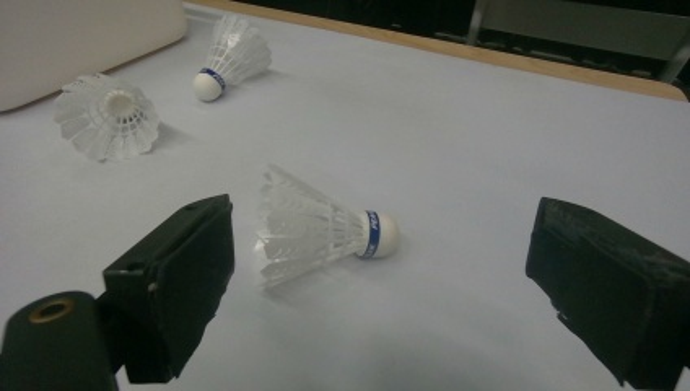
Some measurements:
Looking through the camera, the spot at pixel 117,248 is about 0.21 m away.
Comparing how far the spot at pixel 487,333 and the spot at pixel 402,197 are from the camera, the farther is the spot at pixel 402,197.
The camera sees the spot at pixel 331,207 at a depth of 0.18 m.
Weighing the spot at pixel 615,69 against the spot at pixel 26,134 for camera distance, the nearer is the spot at pixel 26,134.
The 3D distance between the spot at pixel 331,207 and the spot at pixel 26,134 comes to 0.29 m.
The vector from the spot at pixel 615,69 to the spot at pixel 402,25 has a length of 1.12 m.
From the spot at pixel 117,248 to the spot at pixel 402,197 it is 0.18 m.
